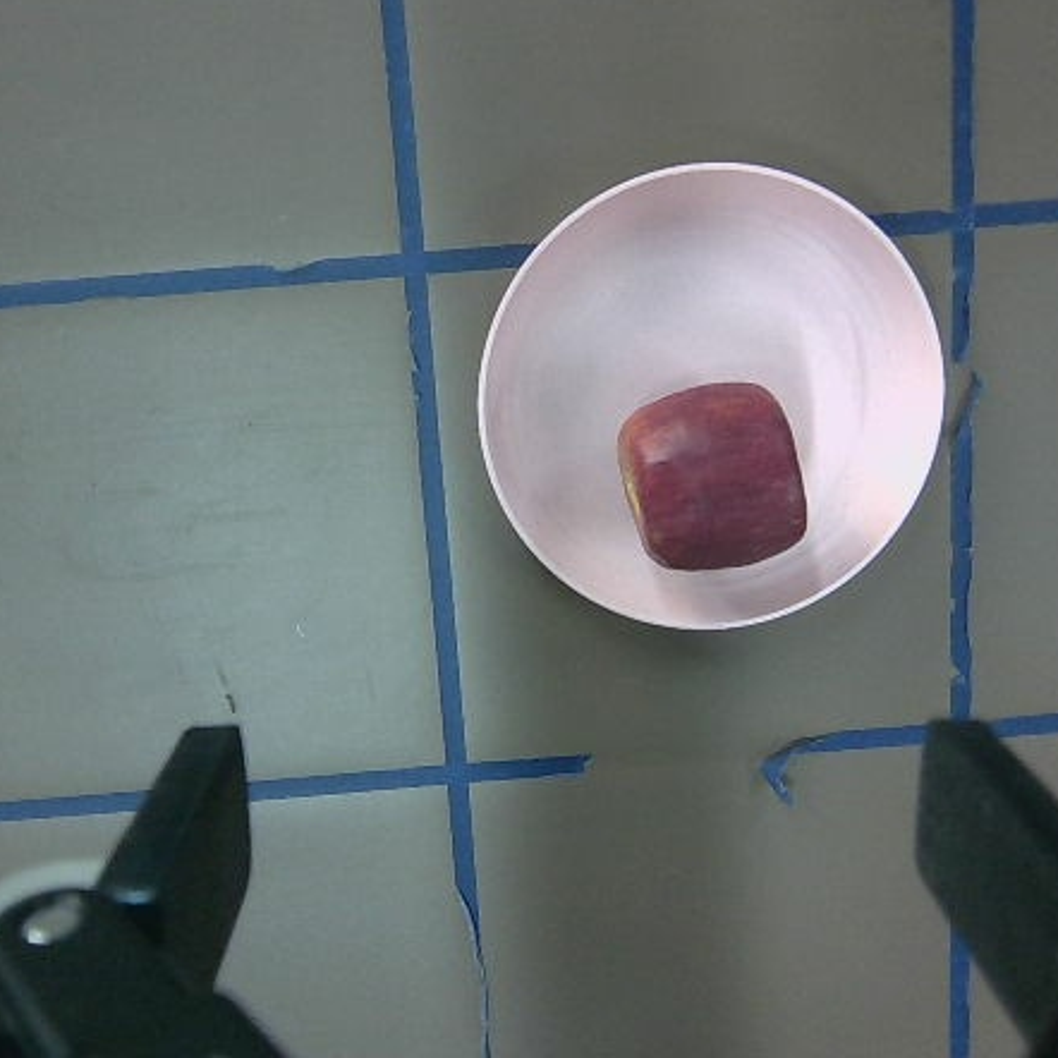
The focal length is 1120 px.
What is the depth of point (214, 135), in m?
0.471
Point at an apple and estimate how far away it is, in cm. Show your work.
Location: (707, 453)
Opposite edges: (690, 388), (735, 567)
Span in the image = √((735 - 690)² + (567 - 388)²) = 185 px
Real span ≈ 7.2 cm
Distance from the camera = focal length × real span / span in the image = 1120 × 7.2 / 185 = 43.6 cm
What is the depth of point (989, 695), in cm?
52.5
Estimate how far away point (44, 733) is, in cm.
51.7
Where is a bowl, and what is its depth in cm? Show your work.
Location: (702, 274)
Opposite edges: (712, 163), (712, 628)
Span in the image = 628 - 163 = 465 px
Real span ≈ 19.5 cm
Distance from the camera = focal length × real span / span in the image = 1120 × 19.5 / 465 = 47.0 cm
